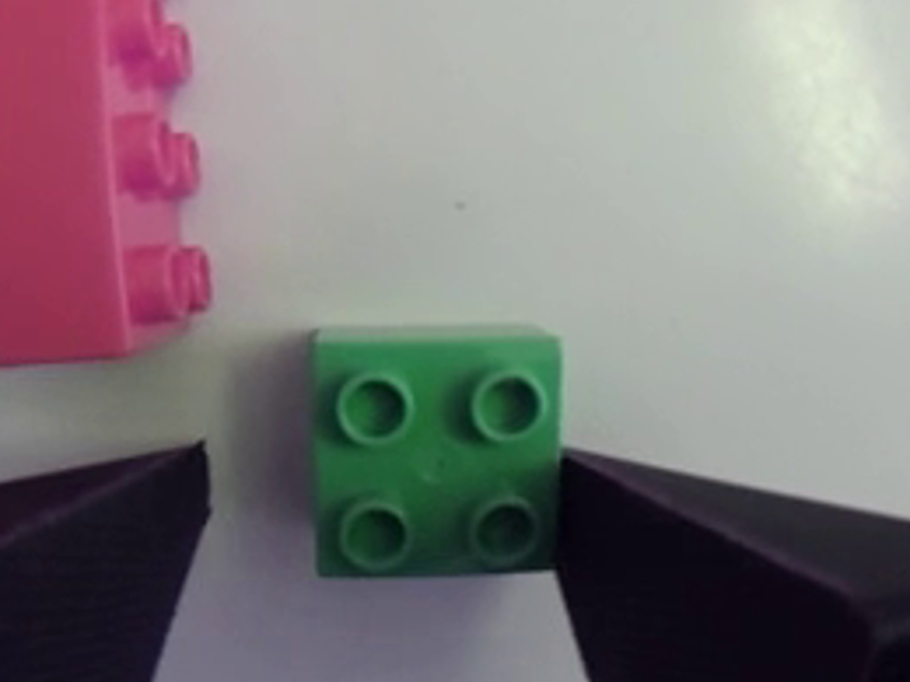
1. Measured side to side, is the small green four-stud brick at (439, 445) larger than 2 cm? Answer yes or no.
Yes.
2. Of the small green four-stud brick at (439, 445) and the long pink brick at (61, 113), which lies nearer to the camera? Tell me briefly.
The long pink brick is the nearer one.
